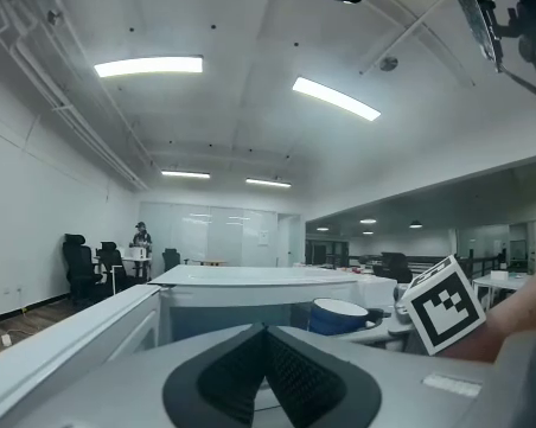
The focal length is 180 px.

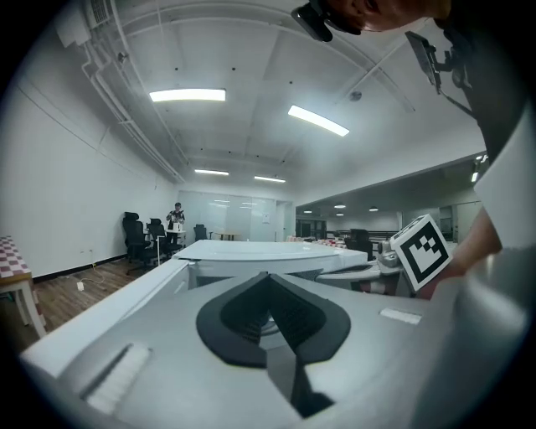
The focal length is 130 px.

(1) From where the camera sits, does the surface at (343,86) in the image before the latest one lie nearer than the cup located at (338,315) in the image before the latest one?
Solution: Nope
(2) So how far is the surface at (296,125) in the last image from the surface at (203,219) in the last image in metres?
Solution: Roughly 5.27 metres in a straight line.
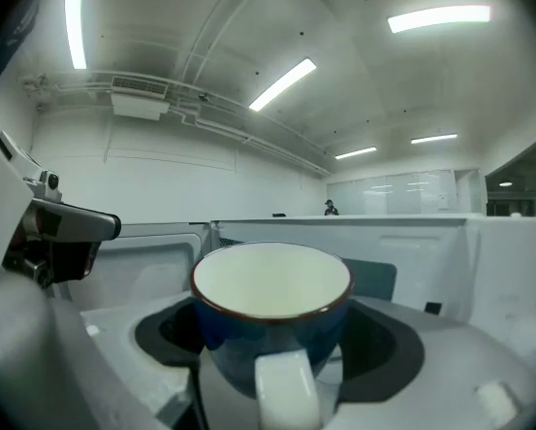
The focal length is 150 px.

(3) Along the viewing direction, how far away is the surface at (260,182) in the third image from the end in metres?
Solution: Roughly 5.15 metres from the viewpoint.
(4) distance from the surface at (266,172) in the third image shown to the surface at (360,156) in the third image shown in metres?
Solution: Roughly 3.86 metres in a straight line.
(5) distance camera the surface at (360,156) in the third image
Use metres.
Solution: Close to 5.01 metres.
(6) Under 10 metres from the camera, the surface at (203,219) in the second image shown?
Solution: Yep
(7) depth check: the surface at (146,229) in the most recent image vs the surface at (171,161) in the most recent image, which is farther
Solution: The surface at (171,161) in the most recent image is further away.
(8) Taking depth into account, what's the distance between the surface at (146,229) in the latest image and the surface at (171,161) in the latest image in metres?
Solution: 3.31 metres or so.
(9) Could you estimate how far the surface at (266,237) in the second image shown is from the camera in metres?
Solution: Estimated at 6.17 metres.
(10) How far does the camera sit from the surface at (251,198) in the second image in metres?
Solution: About 6.21 metres.
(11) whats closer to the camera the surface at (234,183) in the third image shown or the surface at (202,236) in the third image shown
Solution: The surface at (202,236) in the third image shown, it seems.
